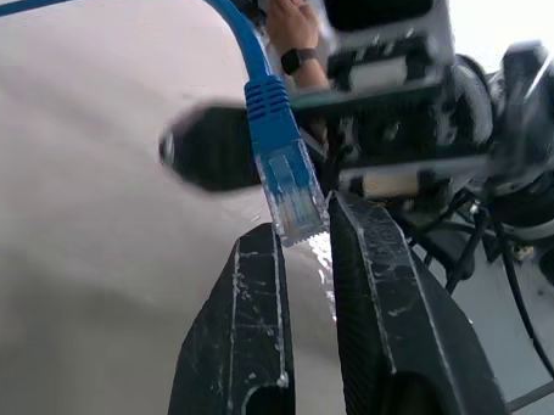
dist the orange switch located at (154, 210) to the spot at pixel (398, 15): not in this picture
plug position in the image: (291, 184)
